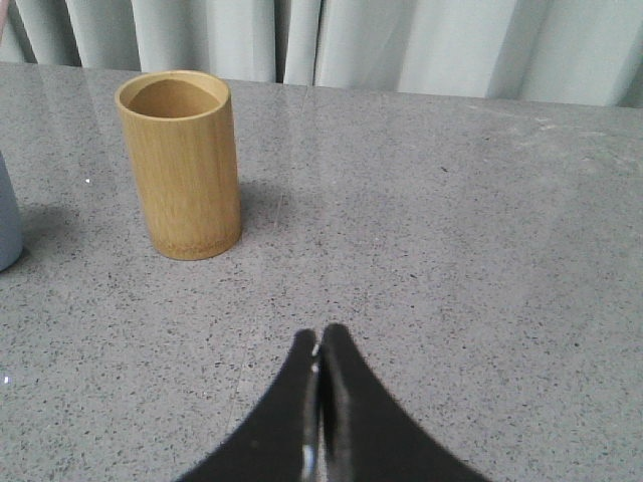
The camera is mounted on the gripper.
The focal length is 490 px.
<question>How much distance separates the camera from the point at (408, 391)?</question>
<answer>32.4 centimeters</answer>
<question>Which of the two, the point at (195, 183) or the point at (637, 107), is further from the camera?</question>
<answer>the point at (637, 107)</answer>
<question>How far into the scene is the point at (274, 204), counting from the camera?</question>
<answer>47.2 centimeters</answer>
